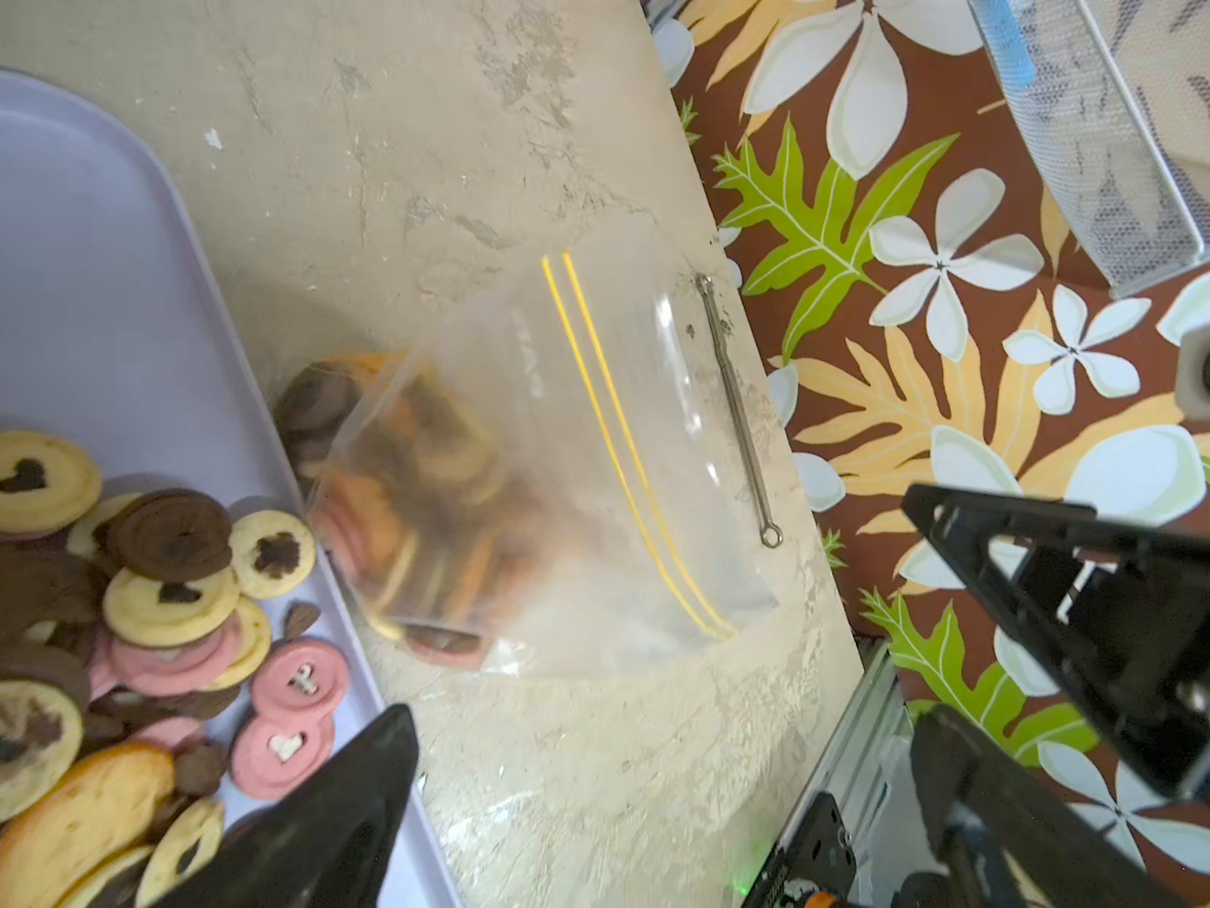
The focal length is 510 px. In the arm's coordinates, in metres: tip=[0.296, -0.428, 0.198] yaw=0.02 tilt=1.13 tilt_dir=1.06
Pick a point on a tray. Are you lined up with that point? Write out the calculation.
Tray: pixel (95, 351)
Spot straight below the gripper: (351, 714)
Gap right in the picture ≈ -0.108 m
Gap up in the picture ≈ 0.108 m
Picture right, in the arm's axes = (cos(yaw), sin(yaw)) = (cos(0.02), sin(0.02)) = (1.000, 0.020)
Picture up, in the arm's axes = (-sin(yaw), cos(yaw)) = (-0.020, 1.000)
Move = gap right × picture right + gap up × picture up = -0.108 × (1.000, 0.020) + 0.108 × (-0.020, 1.000) = (-0.110, 0.106) m
New position = tip + move = (0.296, -0.428) + (-0.110, 0.106) = (0.186, -0.322) m
Length of the move = √((-0.110)² + 0.106²) = 0.153 m
Lined up (within 0.02 m)? 0.153 ≥ 0.02, so no
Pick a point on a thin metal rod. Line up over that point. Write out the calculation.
Thin metal rod: pixel (771, 534)
Spot straight below the gripper: (351, 714)
Gap right in the picture ≈ 0.320 m
Gap up in the picture ≈ 0.134 m
Picture right, in the arm's axes = (cos(yaw), sin(yaw)) = (cos(0.02), sin(0.02)) = (1.000, 0.020)
Picture up, in the arm's axes = (-sin(yaw), cos(yaw)) = (-0.020, 1.000)
Move = gap right × picture right + gap up × picture up = 0.320 × (1.000, 0.020) + 0.134 × (-0.020, 1.000) = (0.317, 0.140) m
New position = tip + move = (0.296, -0.428) + (0.317, 0.140) = (0.613, -0.288) m
Length of the move = √(0.317² + 0.140²) = 0.347 m
Lined up before moving (within 0.02 m)? 0.347 ≥ 0.02, so no
